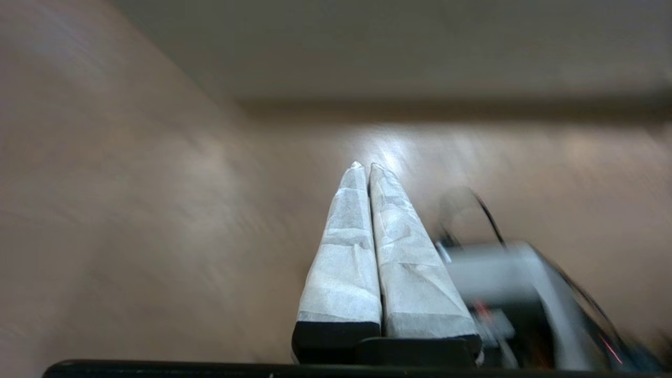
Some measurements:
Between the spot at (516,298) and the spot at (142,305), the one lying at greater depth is the spot at (142,305).
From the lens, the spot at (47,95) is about 0.854 metres away.
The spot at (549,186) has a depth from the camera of 0.975 metres.
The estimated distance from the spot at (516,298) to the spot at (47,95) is 1.198 metres.
